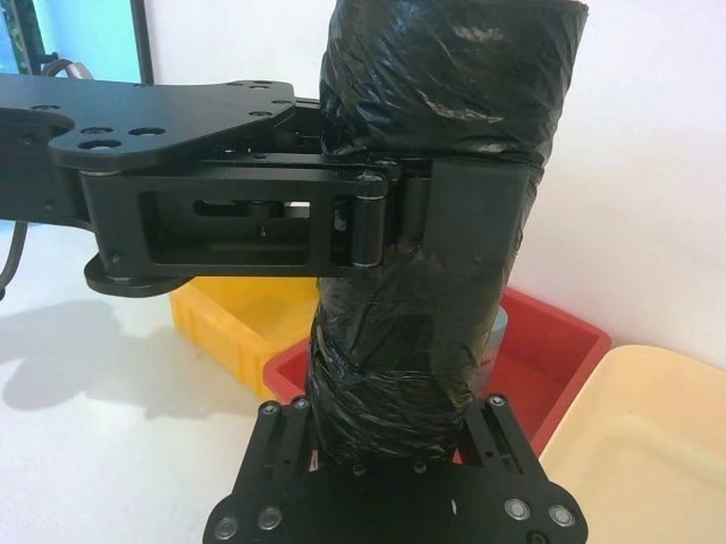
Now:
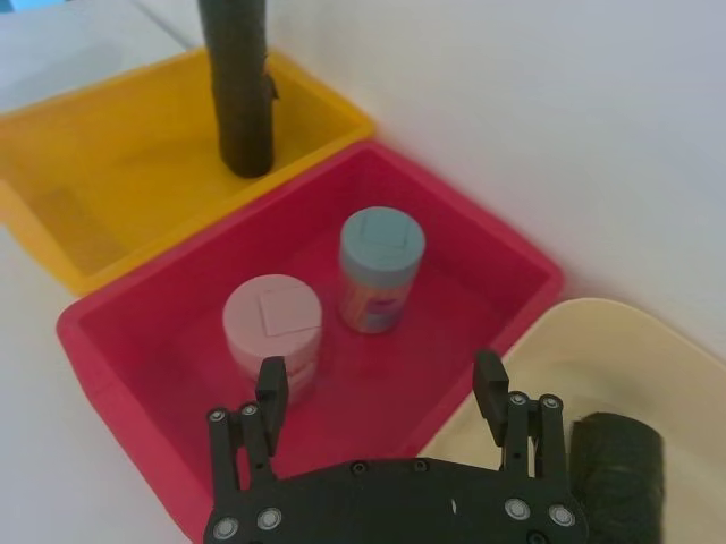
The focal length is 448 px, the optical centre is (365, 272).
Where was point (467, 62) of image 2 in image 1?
hidden
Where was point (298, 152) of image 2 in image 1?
hidden
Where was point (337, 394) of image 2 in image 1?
hidden
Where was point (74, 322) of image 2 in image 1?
[273, 369]
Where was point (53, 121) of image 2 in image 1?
hidden
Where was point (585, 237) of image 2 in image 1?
[617, 308]
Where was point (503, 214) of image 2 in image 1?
[550, 303]
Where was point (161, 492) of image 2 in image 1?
hidden
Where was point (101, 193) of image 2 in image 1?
[233, 311]
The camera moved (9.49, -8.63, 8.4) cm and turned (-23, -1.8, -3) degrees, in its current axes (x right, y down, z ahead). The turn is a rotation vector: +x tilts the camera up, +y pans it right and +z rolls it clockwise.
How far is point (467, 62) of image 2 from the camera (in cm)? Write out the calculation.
Match in image 1: hidden, so can't triangulate
Estimated depth ≈ 27.0 cm
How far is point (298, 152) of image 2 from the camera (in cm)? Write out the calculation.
Match in image 1: hidden, so can't triangulate
Estimated depth ≈ 40.0 cm
